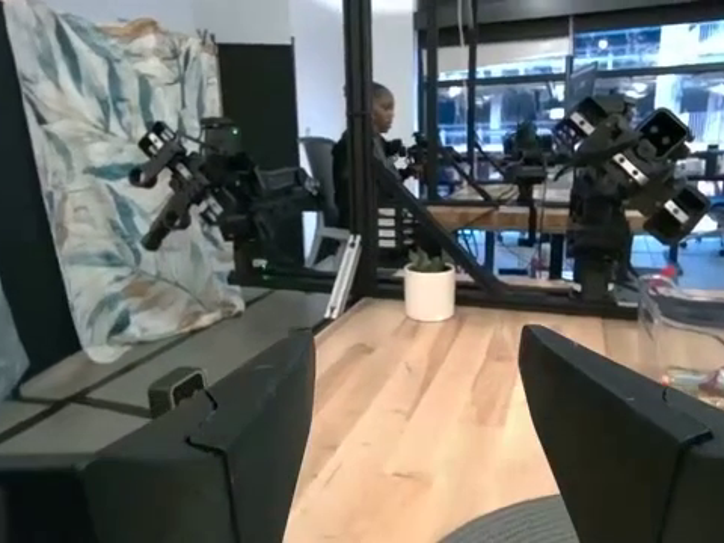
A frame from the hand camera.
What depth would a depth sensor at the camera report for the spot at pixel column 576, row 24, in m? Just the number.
4.18

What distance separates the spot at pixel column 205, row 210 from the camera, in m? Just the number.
0.83

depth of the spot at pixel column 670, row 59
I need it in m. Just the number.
3.96

